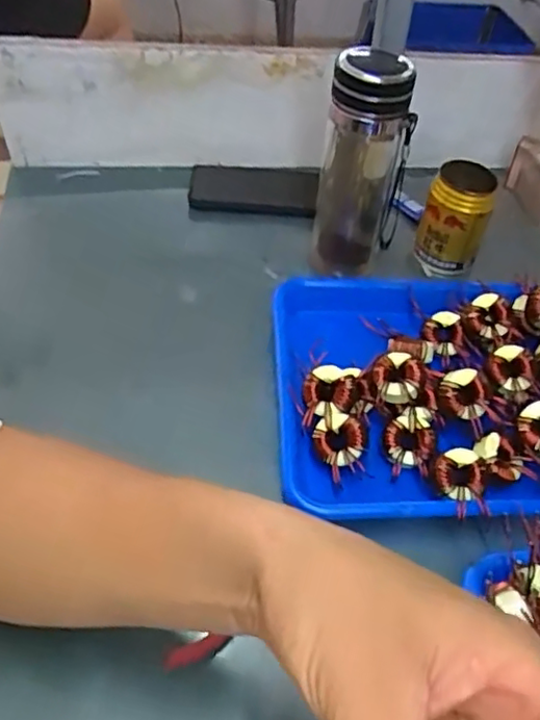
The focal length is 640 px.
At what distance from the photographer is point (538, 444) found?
1.525 feet

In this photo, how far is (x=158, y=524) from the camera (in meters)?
0.279

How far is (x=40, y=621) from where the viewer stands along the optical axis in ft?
1.080

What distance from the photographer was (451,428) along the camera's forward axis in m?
0.488

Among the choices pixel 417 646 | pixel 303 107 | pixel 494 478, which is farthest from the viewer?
pixel 303 107

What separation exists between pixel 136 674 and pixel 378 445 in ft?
0.772

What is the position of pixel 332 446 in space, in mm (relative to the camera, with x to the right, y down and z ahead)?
(47, 66, 469)

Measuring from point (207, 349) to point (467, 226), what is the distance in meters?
0.278

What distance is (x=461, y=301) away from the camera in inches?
22.67

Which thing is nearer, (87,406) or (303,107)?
(87,406)

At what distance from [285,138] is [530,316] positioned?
0.360 meters

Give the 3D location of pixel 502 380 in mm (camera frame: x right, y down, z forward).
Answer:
(188, 18, 507)

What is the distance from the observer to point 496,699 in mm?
187

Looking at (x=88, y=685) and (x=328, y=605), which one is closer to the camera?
(x=328, y=605)

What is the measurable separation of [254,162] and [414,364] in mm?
397

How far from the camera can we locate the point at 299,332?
1.826 feet

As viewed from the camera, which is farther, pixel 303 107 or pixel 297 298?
pixel 303 107

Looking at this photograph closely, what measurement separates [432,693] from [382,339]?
38.3 cm

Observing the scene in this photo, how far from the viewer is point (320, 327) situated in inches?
22.13

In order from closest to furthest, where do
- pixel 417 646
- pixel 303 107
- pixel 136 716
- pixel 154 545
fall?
pixel 417 646
pixel 154 545
pixel 136 716
pixel 303 107

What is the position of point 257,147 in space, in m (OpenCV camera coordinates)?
(-0.011, -0.242, 0.775)

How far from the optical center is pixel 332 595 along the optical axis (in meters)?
0.206

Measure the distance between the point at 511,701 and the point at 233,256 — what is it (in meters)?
0.549
